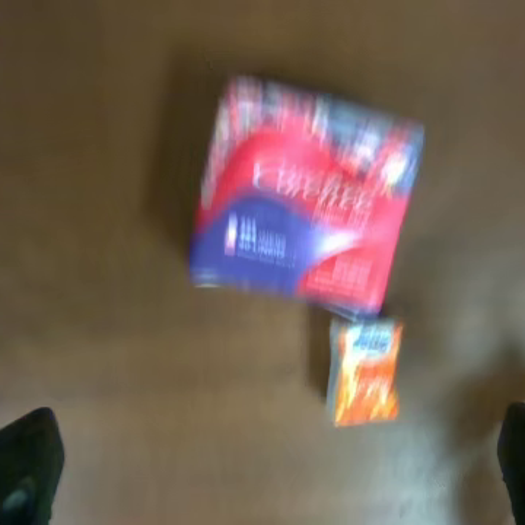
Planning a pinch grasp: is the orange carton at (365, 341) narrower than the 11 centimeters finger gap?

Yes

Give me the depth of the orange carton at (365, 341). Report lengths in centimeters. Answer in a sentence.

Looking through the camera, the orange carton at (365, 341) is about 33.6 centimeters away.

